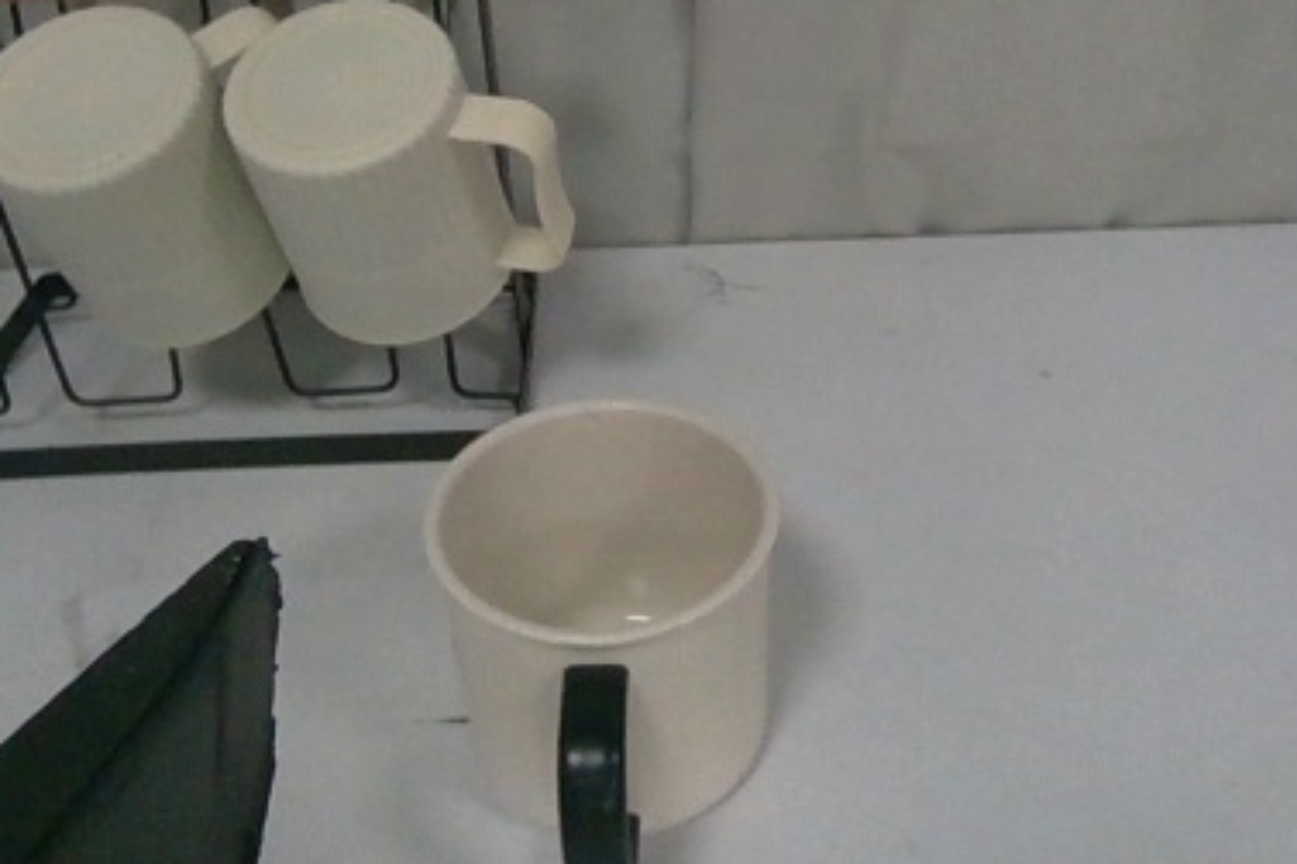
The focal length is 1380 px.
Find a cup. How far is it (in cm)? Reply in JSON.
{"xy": [603, 531], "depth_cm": 42.1}
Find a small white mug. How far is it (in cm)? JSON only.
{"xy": [91, 122], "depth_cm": 40.5}
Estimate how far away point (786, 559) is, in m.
0.458
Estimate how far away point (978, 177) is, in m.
0.609
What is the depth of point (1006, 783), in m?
0.381
